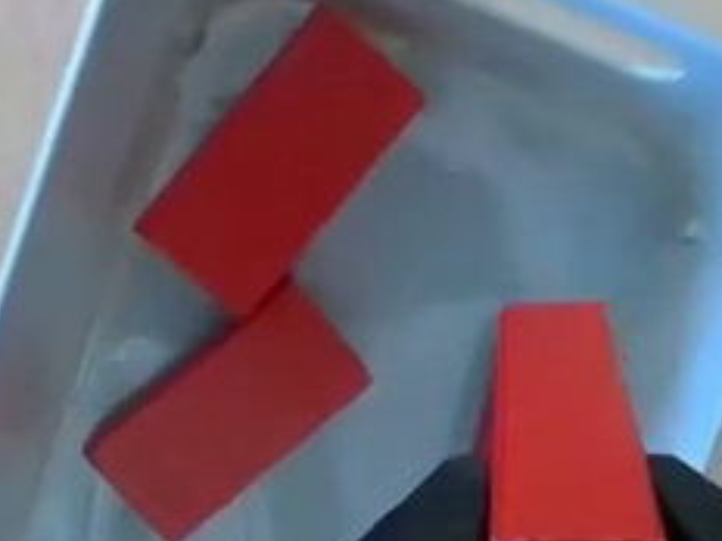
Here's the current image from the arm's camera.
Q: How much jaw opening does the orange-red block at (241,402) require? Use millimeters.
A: Around 31 mm, I'd say.
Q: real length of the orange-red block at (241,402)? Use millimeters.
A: I'd say 61 mm.
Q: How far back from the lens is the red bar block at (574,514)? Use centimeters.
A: I'd estimate 8.7 cm.
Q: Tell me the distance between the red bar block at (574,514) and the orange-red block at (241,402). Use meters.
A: It comes to 0.155 m.
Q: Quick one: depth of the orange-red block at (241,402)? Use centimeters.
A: Its depth is about 22.9 cm.
